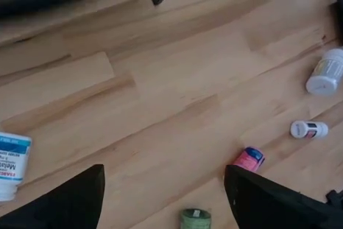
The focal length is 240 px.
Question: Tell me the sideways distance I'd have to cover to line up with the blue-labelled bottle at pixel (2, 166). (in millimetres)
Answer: left by 186 millimetres

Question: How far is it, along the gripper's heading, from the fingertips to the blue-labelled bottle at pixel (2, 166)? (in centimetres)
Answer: 16.2 centimetres

